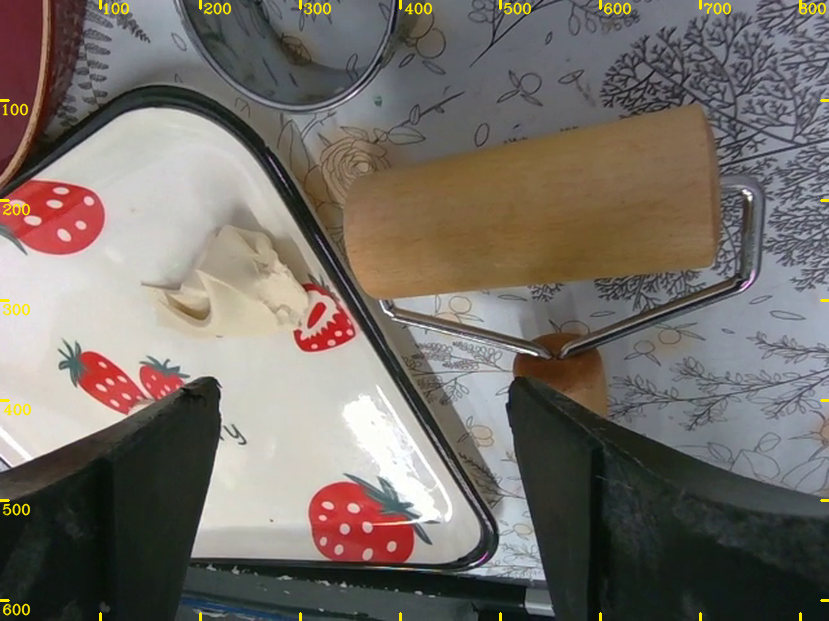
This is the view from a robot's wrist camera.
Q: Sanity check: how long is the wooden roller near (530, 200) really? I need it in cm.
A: close to 9.3 cm
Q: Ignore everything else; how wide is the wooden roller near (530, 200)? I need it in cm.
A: Close to 3.7 cm.
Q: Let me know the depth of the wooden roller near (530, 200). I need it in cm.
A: 13.8 cm, roughly.
